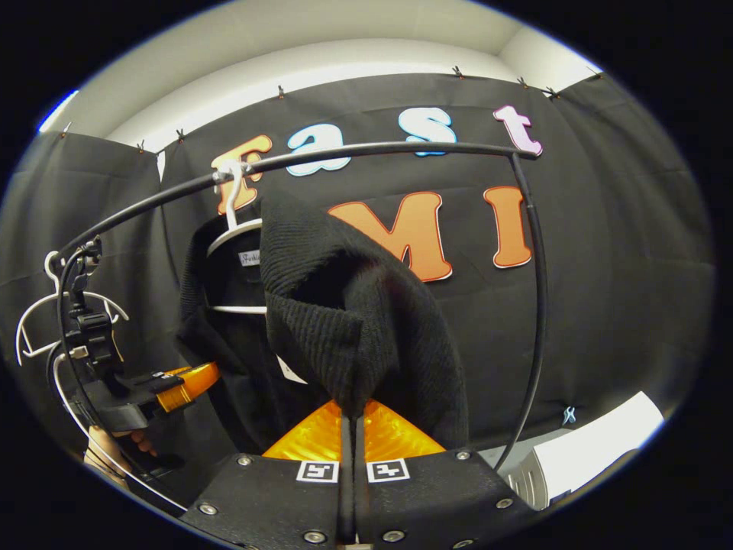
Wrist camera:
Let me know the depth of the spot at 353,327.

The camera is 4.7 inches from the spot at 353,327.

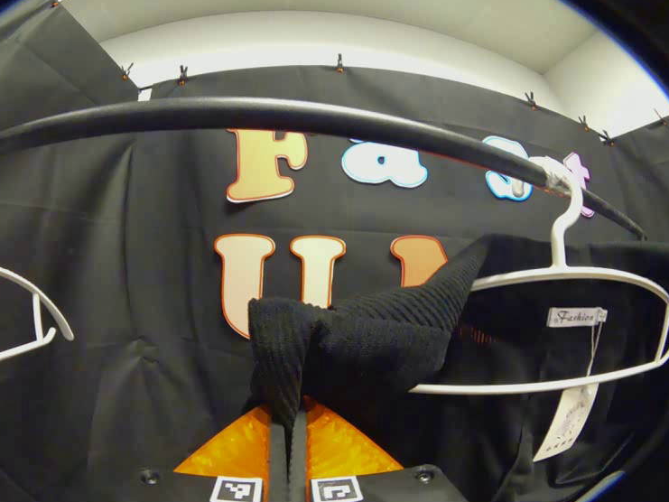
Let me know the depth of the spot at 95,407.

The camera is 17.3 inches from the spot at 95,407.

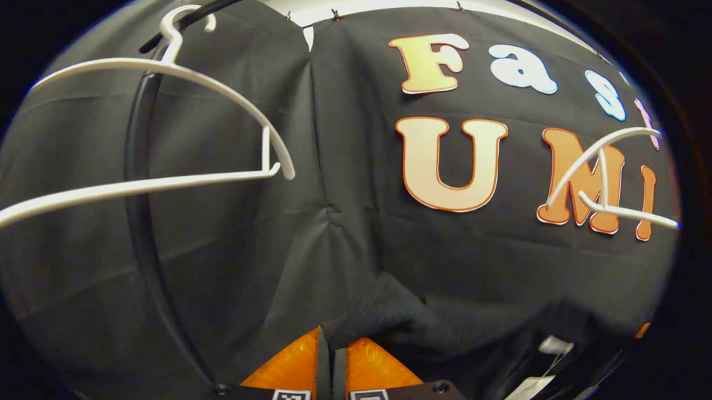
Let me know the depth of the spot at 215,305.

The camera is 17.8 inches from the spot at 215,305.

